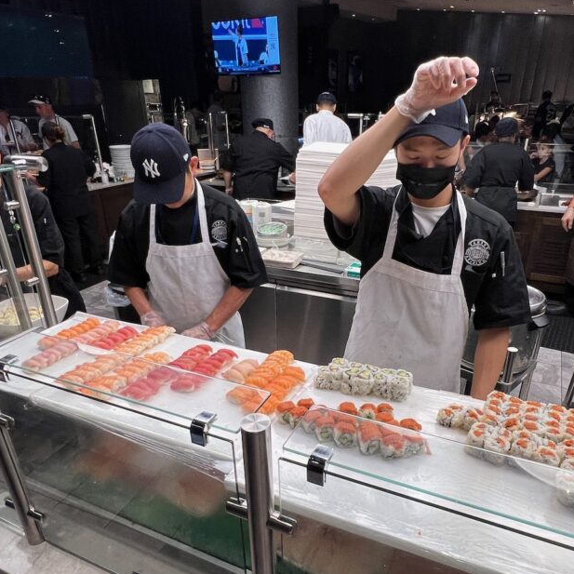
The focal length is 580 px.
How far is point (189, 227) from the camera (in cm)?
179.1
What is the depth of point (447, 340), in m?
1.53
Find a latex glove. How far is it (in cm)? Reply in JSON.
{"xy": [436, 86], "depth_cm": 111.2}
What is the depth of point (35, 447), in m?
1.23
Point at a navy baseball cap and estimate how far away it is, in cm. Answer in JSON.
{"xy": [159, 164], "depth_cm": 159.8}
